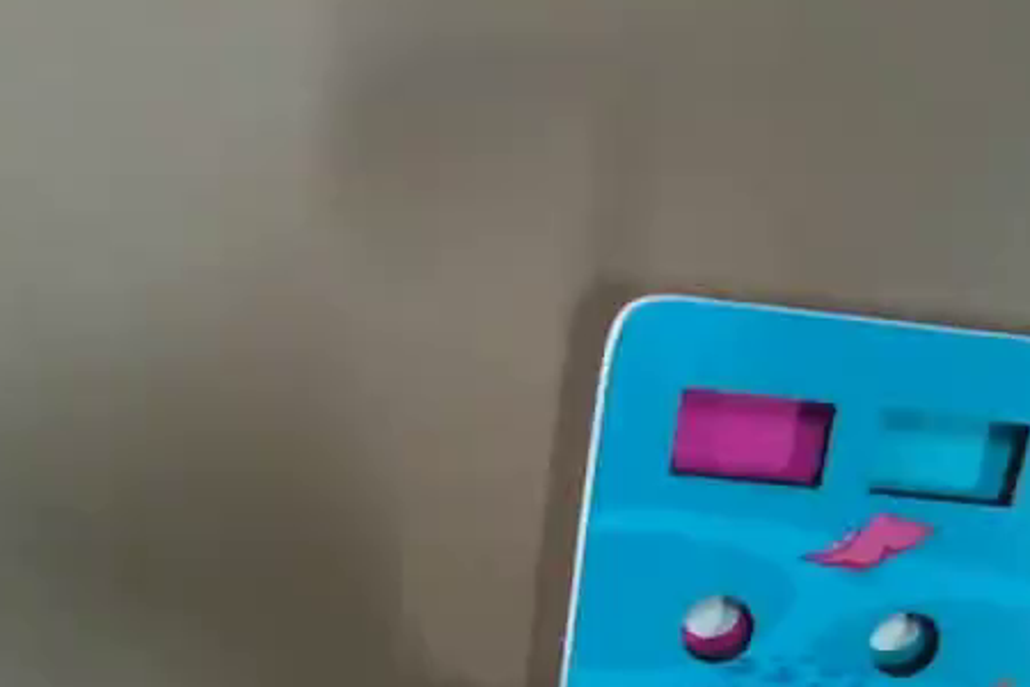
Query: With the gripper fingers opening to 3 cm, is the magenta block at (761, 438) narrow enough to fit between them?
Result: yes
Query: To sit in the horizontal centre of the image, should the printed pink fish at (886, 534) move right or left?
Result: left
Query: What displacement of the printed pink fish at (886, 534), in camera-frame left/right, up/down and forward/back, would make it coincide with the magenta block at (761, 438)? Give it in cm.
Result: 2.1 cm left / 1.5 cm up / 0.3 cm back
